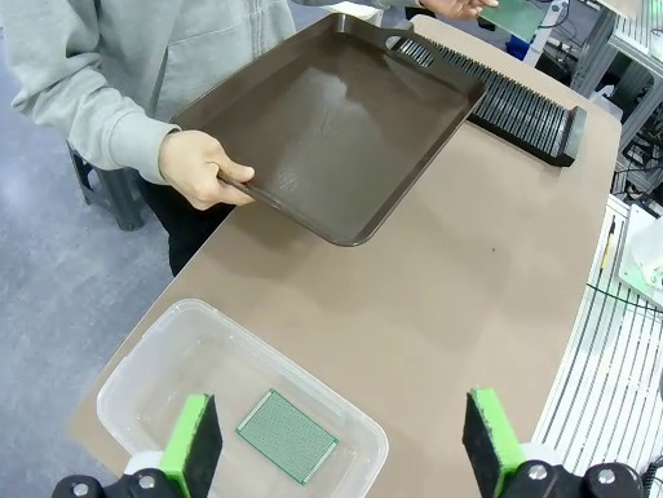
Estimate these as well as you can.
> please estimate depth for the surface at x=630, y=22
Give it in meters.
roughly 1.577 m
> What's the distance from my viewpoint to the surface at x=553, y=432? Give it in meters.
roughly 0.757 m
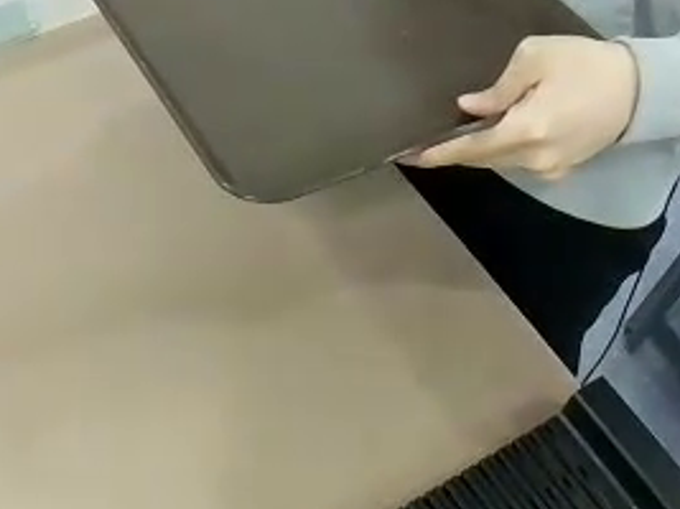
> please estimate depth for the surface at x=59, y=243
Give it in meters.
roughly 0.775 m
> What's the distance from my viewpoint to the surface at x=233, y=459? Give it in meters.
roughly 0.658 m
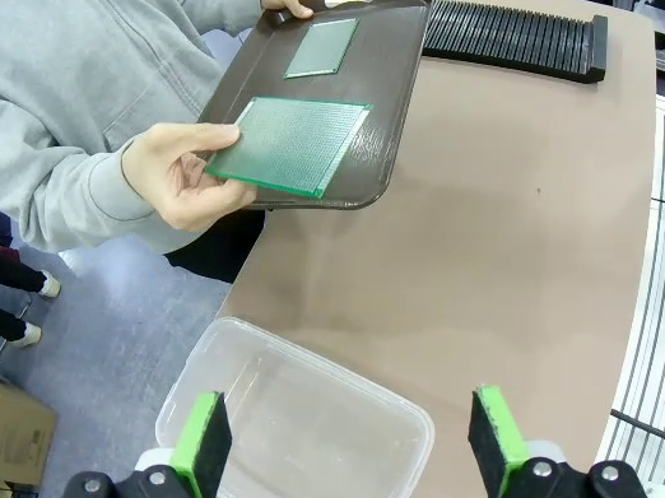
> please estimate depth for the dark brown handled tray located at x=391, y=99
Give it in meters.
roughly 0.493 m
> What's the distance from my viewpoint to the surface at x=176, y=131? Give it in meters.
roughly 0.390 m
